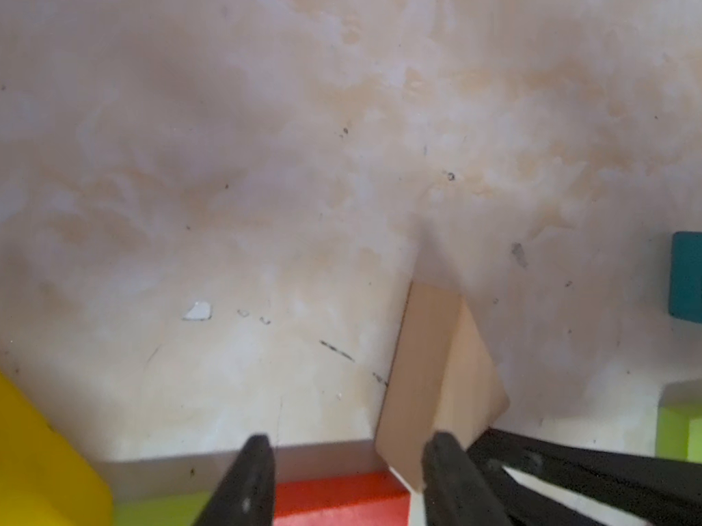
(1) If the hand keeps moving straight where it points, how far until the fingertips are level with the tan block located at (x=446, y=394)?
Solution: About 4.0 centimetres
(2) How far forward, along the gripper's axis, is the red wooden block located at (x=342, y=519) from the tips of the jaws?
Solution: About 2.3 centimetres
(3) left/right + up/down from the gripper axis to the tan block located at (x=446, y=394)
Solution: Right by 3.1 centimetres, down by 2.6 centimetres
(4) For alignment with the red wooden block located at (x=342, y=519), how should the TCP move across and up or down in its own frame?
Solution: Left by 0.2 centimetres, down by 5.8 centimetres
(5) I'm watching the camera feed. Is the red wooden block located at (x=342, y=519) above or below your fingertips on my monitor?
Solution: Below
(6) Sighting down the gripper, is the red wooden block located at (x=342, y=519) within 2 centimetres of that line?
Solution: No
